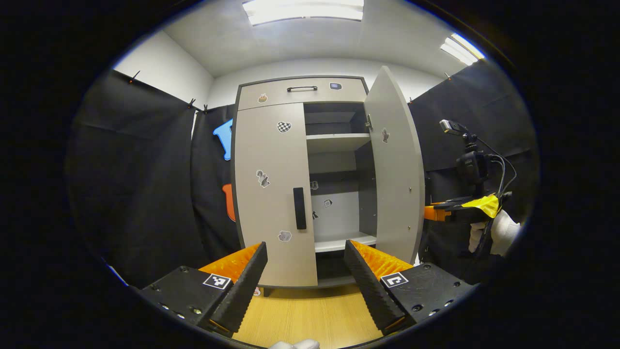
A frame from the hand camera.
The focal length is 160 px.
What's the camera's distance to the surface at (362, 74)? A rough figure will do. Tell me briefly.
Roughly 55 in from the viewpoint.
I'm wondering how far the surface at (223, 198) is from the surface at (218, 165). A rough figure will do. Answer in a sentence.
My estimate is 10 in.
how far away is the surface at (218, 165) from the camera in this shot
A rough figure will do. Tell me briefly.
Estimated at 37 in.
Pick the farther one: the surface at (303, 80) or the surface at (380, 93). Answer in a sentence.
The surface at (303, 80) sits farther back.
Determine whether the surface at (223, 198) is located at a distance greater than 60 in from the camera. Answer yes or no.
No
